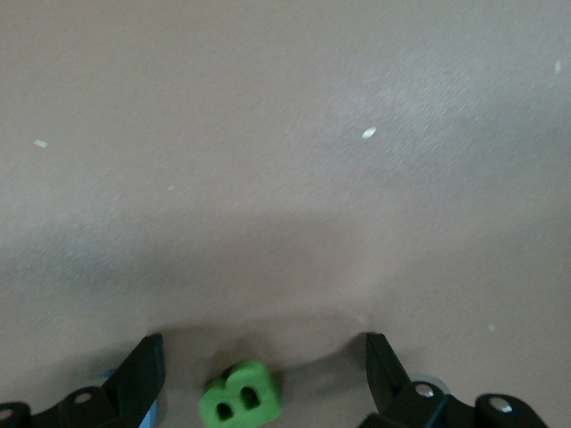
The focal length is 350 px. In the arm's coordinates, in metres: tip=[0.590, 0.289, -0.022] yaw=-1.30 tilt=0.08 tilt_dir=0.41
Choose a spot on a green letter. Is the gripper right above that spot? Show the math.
Green letter: pixel (239, 398)
Where the gripper would land: (264, 341)
Offset right in the picture ~ -0.009 m
Offset up in the picture ~ -0.013 m
Picture right, in the arm's axes = (cos(yaw), sin(yaw)) = (cos(-1.30), sin(-1.30)) = (0.267, -0.964)
Picture up, in the arm's axes = (-sin(yaw), cos(yaw)) = (0.964, 0.267)
Move = offset right * picture right + offset up * picture up = -0.009 * (0.267, -0.964) + (-0.013) * (0.964, 0.267) = (-0.015, 0.005) m
Target = tip + move = (0.590, 0.289) + (-0.015, 0.005) = (0.575, 0.294) m
Distance to move = sqrt((-0.015)**2 + 0.005**2) = 0.016 m
Lined up (within 0.02 m)? 0.016 < 0.02, so yes
